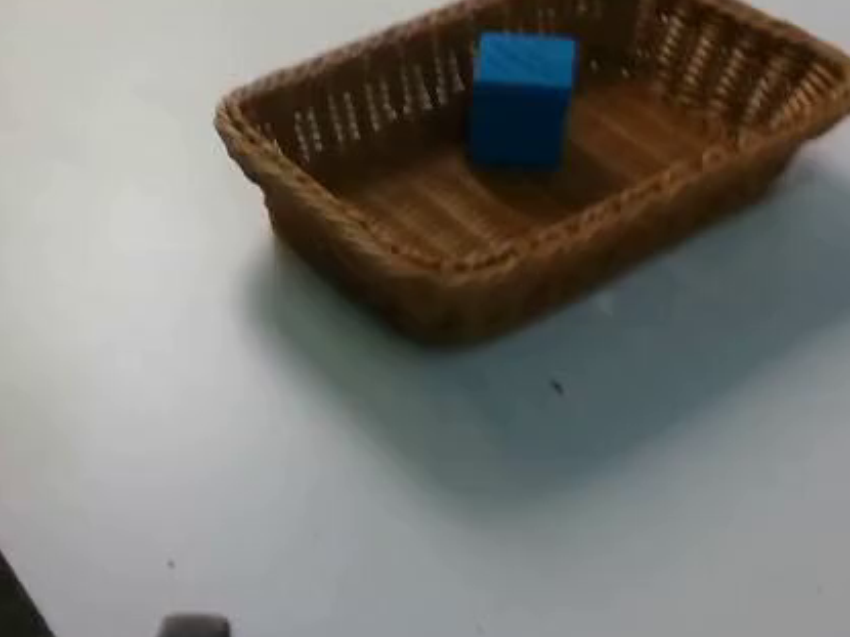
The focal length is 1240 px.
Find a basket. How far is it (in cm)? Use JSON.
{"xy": [324, 214], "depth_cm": 55.4}
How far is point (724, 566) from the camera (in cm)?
49.1
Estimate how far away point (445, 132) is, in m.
0.70
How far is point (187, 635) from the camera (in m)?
0.11
